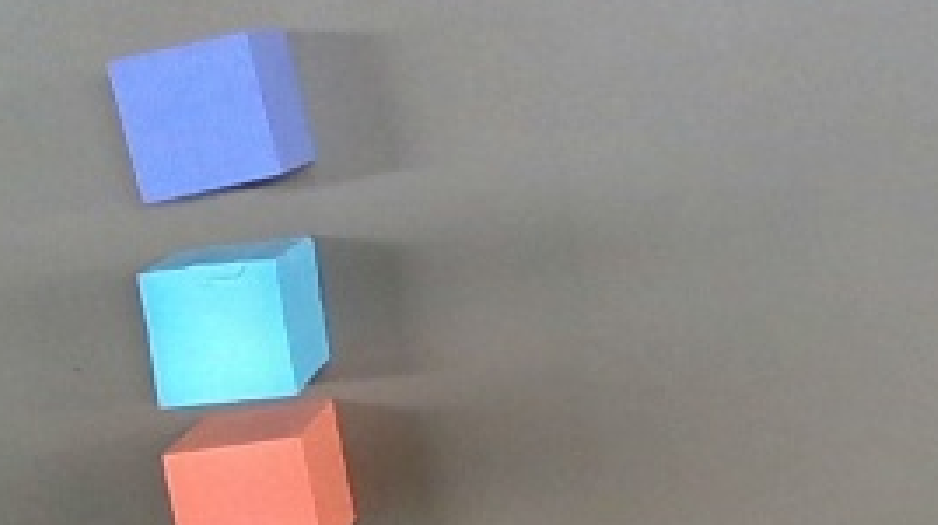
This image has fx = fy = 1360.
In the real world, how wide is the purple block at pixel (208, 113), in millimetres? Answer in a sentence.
I'd put it at 75 mm.
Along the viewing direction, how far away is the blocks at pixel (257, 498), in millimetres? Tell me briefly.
About 589 mm from the camera.
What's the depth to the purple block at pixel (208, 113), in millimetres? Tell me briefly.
Roughly 552 mm.
